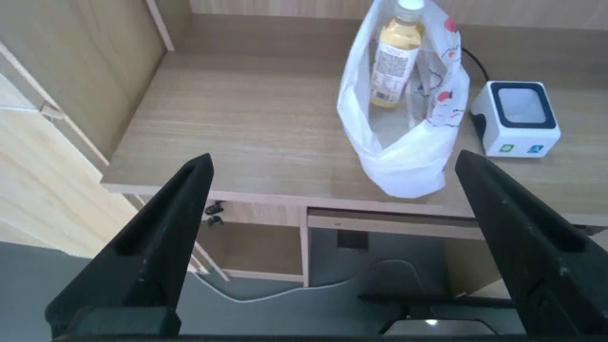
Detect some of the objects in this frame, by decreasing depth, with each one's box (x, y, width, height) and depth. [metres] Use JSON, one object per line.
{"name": "white plastic bag", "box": [337, 0, 132, 198], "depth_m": 0.526}
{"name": "yellow drink bottle", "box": [370, 0, 55, 108], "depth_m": 0.459}

